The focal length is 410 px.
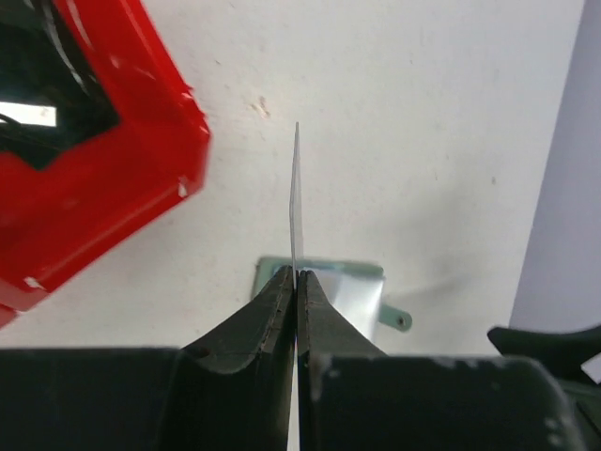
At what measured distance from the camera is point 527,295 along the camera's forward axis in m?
0.733

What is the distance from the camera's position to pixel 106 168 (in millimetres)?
251

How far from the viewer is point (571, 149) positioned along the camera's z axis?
0.677 metres

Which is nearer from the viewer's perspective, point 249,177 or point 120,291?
point 120,291

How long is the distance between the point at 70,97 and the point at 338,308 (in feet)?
0.971

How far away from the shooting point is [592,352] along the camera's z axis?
13.86 inches

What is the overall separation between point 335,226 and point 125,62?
0.787 feet

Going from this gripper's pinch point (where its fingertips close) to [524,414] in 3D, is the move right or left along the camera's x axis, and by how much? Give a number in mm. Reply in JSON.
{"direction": "right", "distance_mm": 17}

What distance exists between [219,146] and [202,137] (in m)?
0.089

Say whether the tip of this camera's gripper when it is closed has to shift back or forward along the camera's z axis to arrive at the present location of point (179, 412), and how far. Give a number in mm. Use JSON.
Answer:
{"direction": "back", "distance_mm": 112}

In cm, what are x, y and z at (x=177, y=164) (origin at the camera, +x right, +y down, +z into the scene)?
(-7.2, -3.6, 24.1)

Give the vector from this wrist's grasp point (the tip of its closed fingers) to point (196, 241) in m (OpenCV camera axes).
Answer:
(-0.076, -0.007, 0.154)

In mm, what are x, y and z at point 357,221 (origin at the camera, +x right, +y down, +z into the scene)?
(58, -4, 410)

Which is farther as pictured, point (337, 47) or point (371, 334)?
point (371, 334)

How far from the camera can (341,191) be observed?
1.266 ft

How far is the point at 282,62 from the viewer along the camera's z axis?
315 millimetres

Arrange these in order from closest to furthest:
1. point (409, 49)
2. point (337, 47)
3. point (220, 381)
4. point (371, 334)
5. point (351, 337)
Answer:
point (220, 381), point (351, 337), point (337, 47), point (409, 49), point (371, 334)

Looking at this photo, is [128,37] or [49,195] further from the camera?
[49,195]

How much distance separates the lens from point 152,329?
0.296 m

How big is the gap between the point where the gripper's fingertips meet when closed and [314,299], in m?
0.041

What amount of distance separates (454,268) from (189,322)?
38.8cm

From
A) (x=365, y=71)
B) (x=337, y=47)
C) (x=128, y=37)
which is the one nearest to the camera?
(x=128, y=37)

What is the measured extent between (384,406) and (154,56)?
0.189 m

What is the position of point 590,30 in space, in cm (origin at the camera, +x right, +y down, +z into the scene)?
(48.1, -32.3, 65.7)

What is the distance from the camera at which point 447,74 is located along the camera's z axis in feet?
1.478

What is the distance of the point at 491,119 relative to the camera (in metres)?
0.534

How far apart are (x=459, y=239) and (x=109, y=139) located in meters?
0.454
